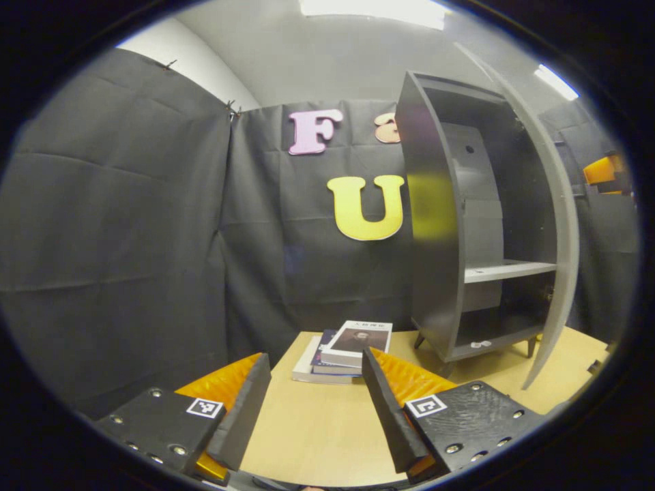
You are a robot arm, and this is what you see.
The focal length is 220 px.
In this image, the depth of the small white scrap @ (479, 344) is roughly 41 cm.
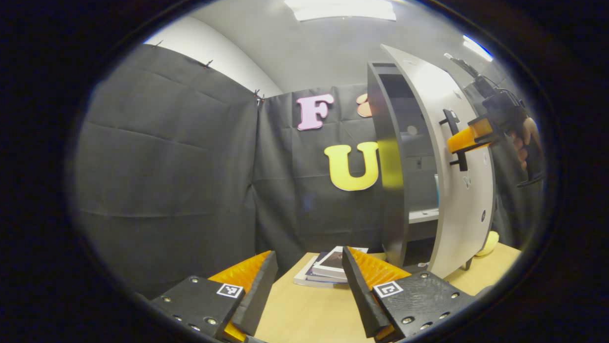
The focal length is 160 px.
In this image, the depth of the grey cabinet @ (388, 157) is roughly 55 cm.
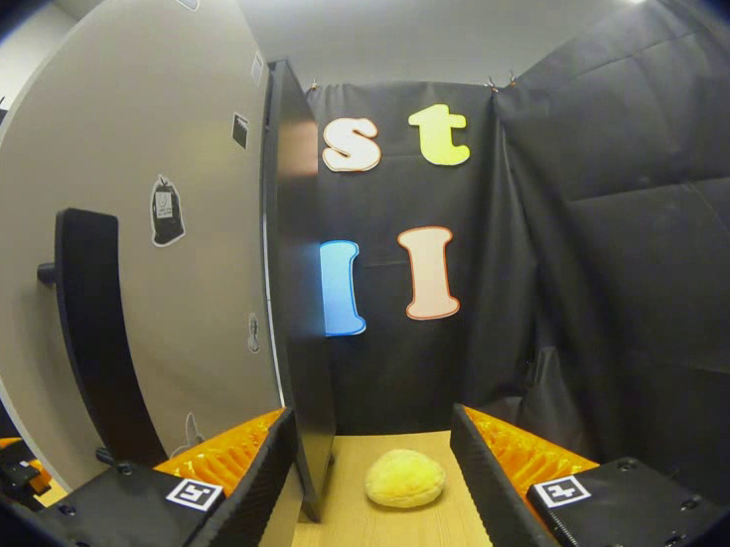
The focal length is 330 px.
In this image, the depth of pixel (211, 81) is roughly 22 cm.
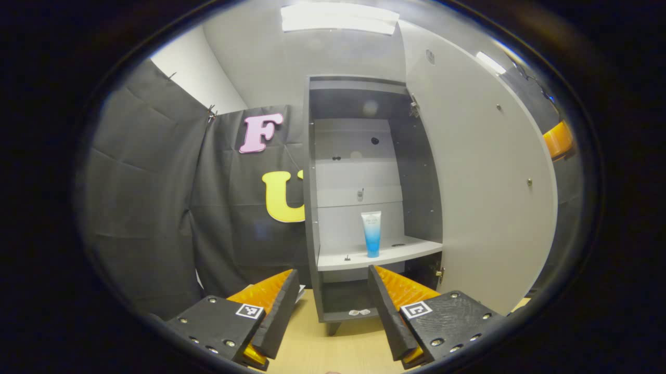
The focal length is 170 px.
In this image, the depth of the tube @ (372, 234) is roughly 42 cm.
